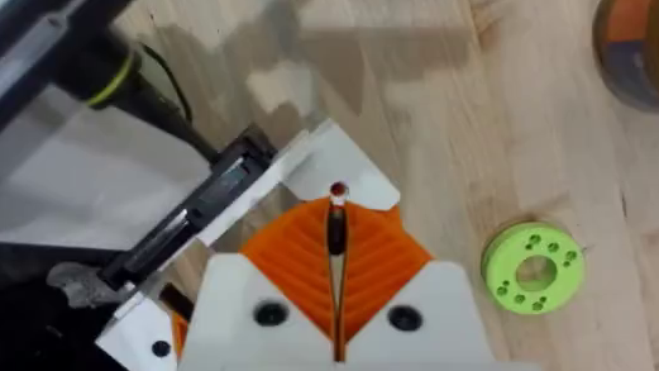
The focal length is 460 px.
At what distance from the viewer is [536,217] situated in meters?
0.415

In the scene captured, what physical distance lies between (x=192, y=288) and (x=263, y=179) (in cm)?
25.6

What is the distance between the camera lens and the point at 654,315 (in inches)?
17.13

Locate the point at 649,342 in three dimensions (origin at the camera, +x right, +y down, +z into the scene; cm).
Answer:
(30.4, 15.0, 44.2)

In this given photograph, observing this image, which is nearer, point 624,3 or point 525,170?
point 624,3

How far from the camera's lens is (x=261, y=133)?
245 millimetres

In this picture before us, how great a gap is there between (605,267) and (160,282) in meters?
0.385

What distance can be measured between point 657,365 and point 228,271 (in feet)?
1.571

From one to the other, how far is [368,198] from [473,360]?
0.126 metres

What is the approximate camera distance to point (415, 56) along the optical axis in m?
0.384

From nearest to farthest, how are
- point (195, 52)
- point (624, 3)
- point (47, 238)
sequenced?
1. point (47, 238)
2. point (624, 3)
3. point (195, 52)

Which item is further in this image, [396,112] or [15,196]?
[396,112]

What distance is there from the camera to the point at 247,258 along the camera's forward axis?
6.39 inches

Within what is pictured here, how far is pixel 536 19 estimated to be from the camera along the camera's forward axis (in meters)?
0.375

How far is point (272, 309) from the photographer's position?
0.459 ft

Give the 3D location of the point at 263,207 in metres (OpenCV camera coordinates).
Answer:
(-0.059, 0.019, 0.415)

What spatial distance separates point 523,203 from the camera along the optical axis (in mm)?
412

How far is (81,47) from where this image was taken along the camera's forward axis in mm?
118

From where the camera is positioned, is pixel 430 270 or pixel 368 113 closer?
pixel 430 270

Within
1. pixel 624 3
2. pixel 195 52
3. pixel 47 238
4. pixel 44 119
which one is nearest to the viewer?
pixel 44 119

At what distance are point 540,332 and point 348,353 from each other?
389 millimetres

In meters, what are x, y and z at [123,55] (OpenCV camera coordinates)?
(-0.059, -0.037, 0.131)

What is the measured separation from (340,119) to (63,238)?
25.4 cm
